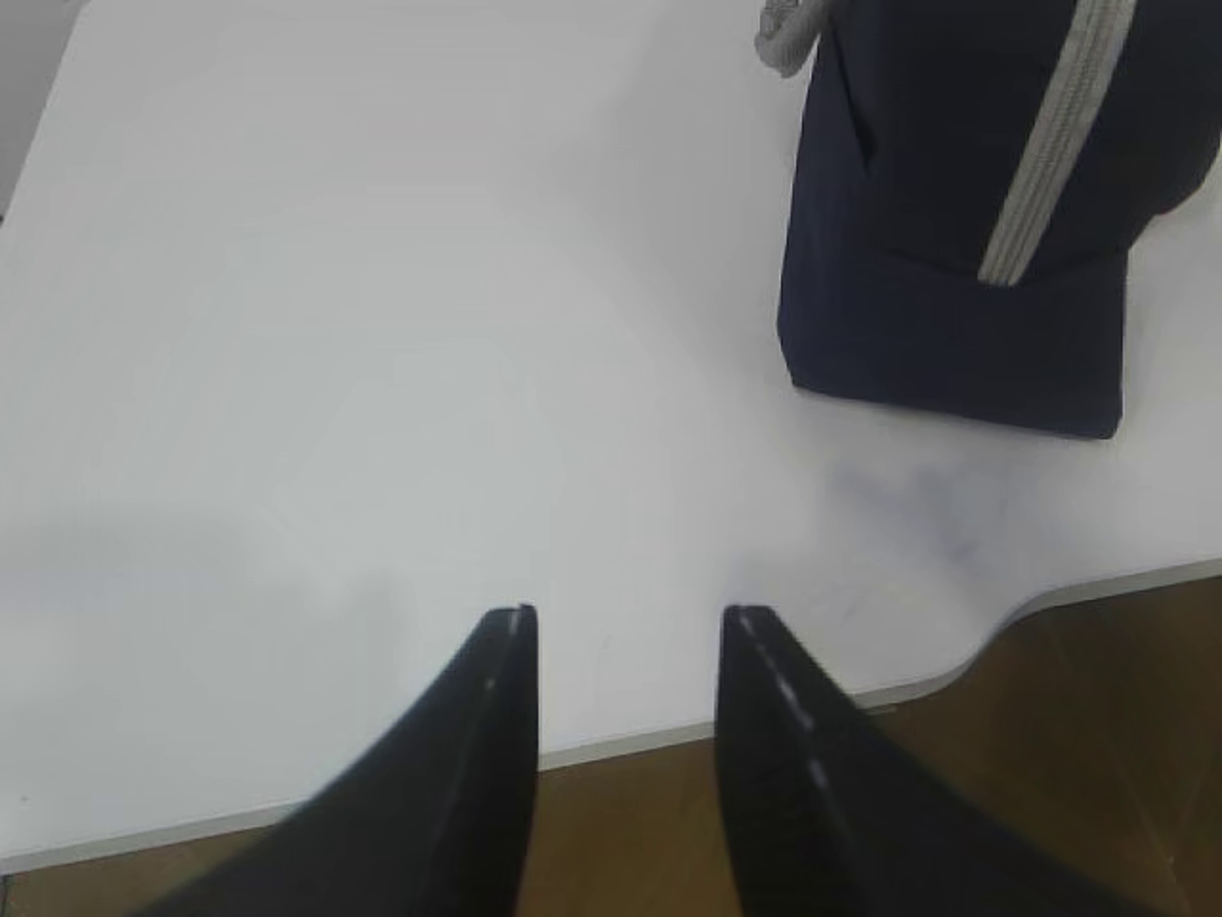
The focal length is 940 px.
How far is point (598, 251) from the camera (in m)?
0.495
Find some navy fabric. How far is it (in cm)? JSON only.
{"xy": [927, 90], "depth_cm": 29.2}
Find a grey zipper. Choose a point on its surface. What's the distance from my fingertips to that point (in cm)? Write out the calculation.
Where the fingertips would meet: pixel (632, 704), depth ≈ 12.0 cm
Grey zipper: pixel (1104, 39), depth ≈ 26.5 cm
Forward = object depth − fingertip depth = 26.5 − 12.0 = 14.5 cm
Right of the fingertips ≈ 13.5 cm
Down from the fingertips ≈ -14.4 cm
Distance = √(forward² + right² + down²) = √(14.5² + 13.5² + (-14.4)²) = 24.5 cm
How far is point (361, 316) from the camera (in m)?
0.479
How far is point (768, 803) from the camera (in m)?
0.091
